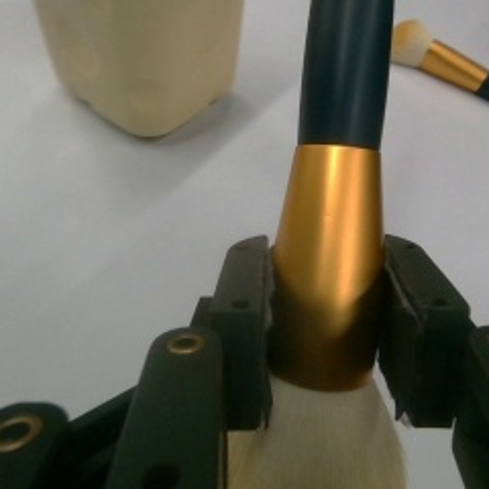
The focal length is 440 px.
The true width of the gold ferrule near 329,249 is 19mm.
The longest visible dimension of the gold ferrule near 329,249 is 42mm.
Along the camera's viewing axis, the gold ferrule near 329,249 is 75mm out.
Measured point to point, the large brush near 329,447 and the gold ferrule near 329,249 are 35mm apart.
